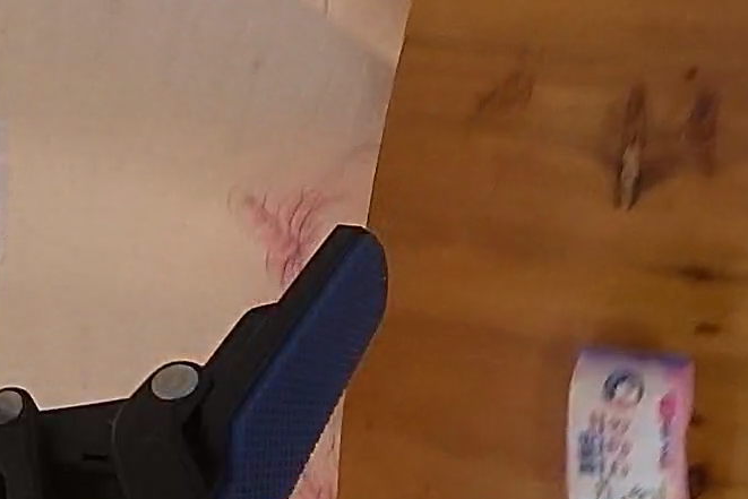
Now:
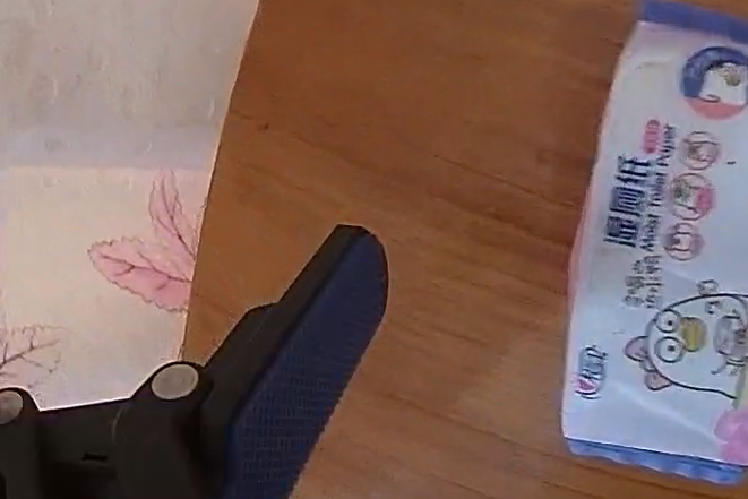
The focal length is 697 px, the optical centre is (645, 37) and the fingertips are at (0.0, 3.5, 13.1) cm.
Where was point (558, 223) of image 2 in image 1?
[554, 463]
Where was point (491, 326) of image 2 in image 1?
out of view
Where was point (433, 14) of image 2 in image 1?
[461, 355]
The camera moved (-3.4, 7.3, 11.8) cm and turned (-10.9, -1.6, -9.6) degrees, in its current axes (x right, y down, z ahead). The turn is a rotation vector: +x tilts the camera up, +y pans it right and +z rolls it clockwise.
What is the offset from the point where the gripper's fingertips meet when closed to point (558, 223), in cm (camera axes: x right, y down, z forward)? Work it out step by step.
In image 1: (554, 463)
Lens distortion: too large to triangulate
Depth by eye: about 16.2 cm
Right of the camera = (x - centre x) * depth / focal length = (558 - 645) * 16.2 / 697 = -2.0 cm
Down from the camera = (y - centre y) * depth / focal length = (223 - 37) * 16.2 / 697 = 4.3 cm
From the fingertips = (right, down, depth) - fingertips = (-2.0, 4.3, 16.2) - (0.0, 3.5, 13.1) = (-2.0, 0.8, 3.1) cm
If I closed now, would that point be between the fingertips? no
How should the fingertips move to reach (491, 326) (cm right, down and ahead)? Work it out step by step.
In image 1: out of view, so can't triangulate
Depth by eye: about 15.9 cm
Right of the camera: about -3.8 cm
Down from the camera: about 7.1 cm
From the fingertips = (right, down, depth) - fingertips = (-3.8, 7.1, 15.9) - (0.0, 3.5, 13.1) = (-3.8, 3.6, 2.8) cm
If I closed now, would that point be between the fingertips? no
